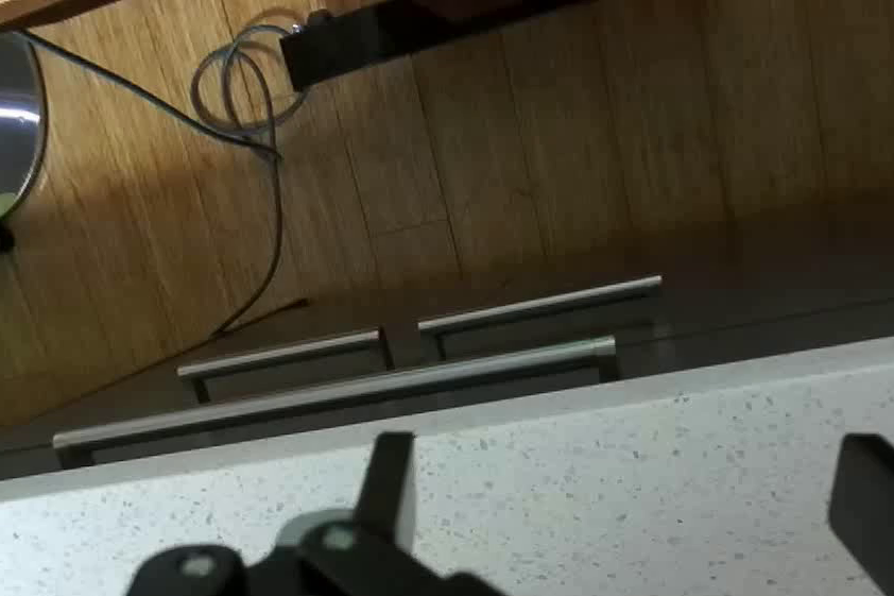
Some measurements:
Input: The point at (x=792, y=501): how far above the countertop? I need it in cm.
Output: 0.0
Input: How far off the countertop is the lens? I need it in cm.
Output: 29.6
